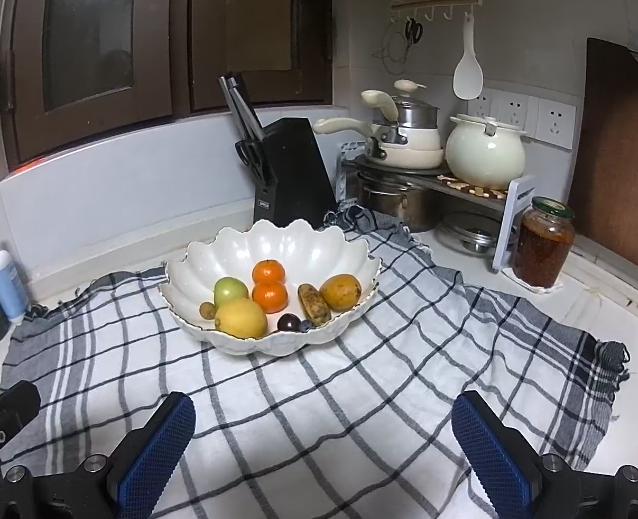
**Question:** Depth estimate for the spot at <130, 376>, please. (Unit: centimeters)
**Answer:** The image puts the spot at <130, 376> at a depth of 32.2 centimeters.

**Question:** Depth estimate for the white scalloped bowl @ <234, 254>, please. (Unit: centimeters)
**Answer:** The image puts the white scalloped bowl @ <234, 254> at a depth of 50.8 centimeters.

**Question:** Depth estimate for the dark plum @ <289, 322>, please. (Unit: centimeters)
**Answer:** The image puts the dark plum @ <289, 322> at a depth of 37.1 centimeters.

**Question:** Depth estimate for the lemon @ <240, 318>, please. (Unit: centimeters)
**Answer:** The image puts the lemon @ <240, 318> at a depth of 32.9 centimeters.

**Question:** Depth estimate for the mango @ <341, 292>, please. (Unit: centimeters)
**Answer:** The image puts the mango @ <341, 292> at a depth of 38.6 centimeters.

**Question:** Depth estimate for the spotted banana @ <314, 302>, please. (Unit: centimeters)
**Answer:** The image puts the spotted banana @ <314, 302> at a depth of 39.3 centimeters.

